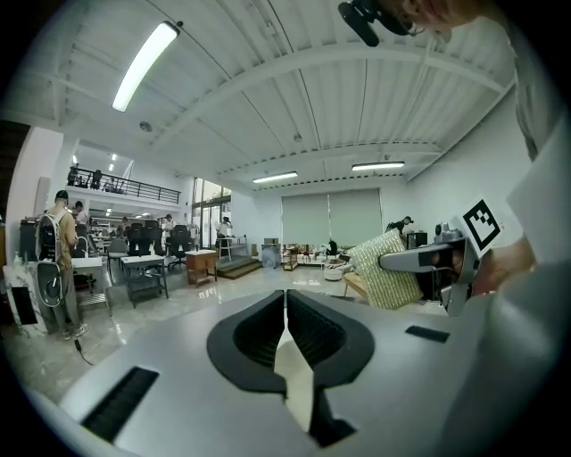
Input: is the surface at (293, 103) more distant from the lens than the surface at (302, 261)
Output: nope
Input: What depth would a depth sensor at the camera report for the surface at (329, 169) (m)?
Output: 3.3 m
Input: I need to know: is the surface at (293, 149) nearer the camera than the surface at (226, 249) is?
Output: yep
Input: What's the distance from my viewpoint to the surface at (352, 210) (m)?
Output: 4.0 m
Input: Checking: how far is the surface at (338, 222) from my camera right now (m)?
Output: 4.2 m
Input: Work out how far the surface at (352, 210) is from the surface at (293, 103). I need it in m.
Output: 3.5 m
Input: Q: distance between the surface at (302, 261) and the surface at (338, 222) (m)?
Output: 1.7 m
